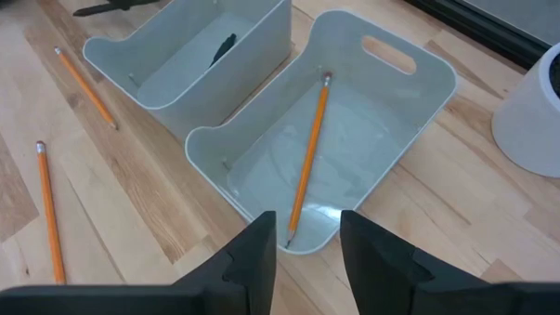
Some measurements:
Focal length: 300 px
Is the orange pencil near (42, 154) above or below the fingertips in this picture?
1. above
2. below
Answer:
1.
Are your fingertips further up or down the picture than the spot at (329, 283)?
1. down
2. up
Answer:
2.
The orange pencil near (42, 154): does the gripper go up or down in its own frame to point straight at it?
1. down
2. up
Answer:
1.
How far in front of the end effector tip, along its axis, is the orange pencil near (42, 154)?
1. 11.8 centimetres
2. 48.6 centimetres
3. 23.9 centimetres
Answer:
3.
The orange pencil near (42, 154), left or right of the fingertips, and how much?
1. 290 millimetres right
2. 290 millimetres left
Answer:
2.
